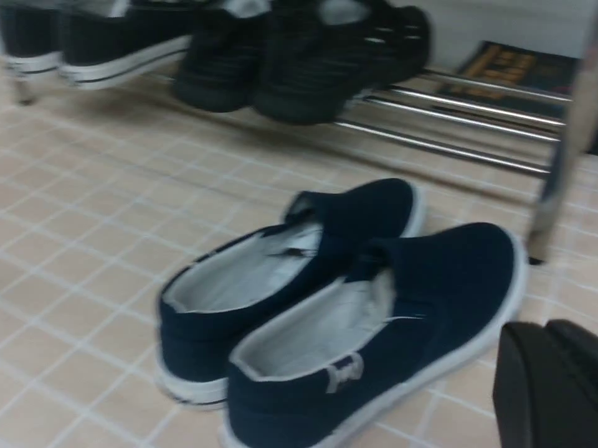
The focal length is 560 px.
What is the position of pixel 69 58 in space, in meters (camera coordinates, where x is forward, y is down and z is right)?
(0.545, -0.159, -0.219)

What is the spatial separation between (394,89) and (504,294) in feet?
0.895

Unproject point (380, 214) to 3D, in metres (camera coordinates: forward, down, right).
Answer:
(0.444, -0.007, 0.064)

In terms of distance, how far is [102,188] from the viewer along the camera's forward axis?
580 millimetres

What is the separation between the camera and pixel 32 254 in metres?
0.489

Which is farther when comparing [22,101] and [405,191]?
[22,101]

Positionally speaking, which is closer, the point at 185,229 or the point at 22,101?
the point at 185,229

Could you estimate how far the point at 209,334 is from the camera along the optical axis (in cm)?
33.8

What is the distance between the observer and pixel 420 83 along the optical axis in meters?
0.692

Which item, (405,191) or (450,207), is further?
(450,207)

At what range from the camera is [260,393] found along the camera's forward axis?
296mm

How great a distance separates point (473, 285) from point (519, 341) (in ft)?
0.973

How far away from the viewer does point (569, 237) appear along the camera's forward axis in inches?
19.78

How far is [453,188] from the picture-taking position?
1.875 ft

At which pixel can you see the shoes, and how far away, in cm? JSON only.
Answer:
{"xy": [340, 292], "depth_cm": 37.3}

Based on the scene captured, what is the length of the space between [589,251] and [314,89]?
27.7cm

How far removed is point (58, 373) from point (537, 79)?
62.9 cm

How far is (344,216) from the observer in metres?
0.404
